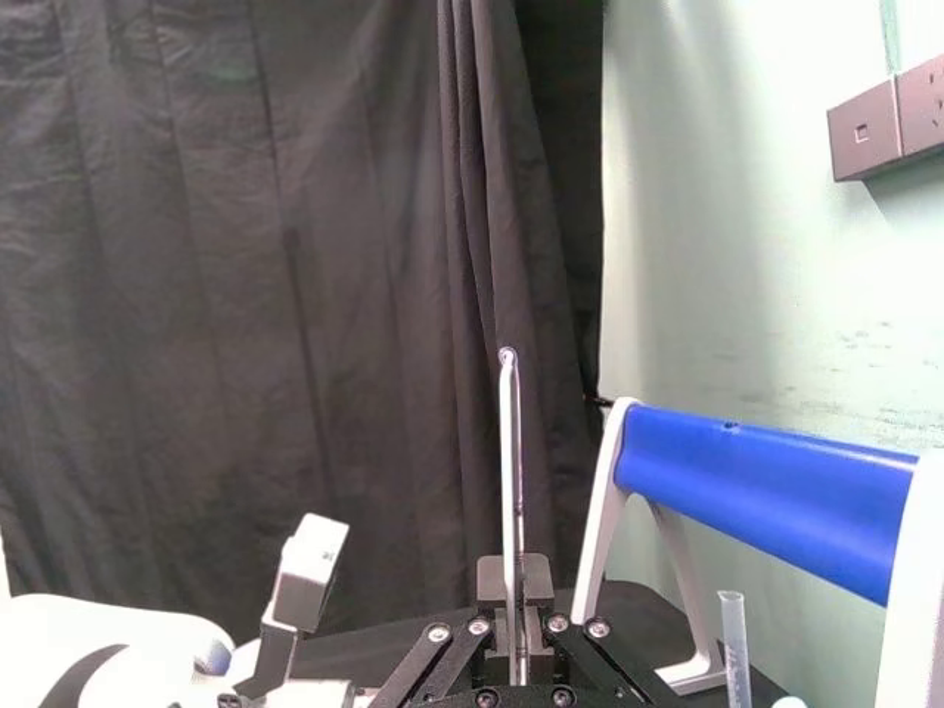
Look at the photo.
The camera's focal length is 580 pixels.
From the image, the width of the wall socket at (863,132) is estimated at seventy-four millimetres.
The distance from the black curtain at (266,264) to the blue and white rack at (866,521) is one thousand one hundred four millimetres.
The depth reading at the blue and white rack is two hundred seventy-three millimetres.
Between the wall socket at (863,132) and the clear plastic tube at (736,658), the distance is five hundred seventy millimetres.
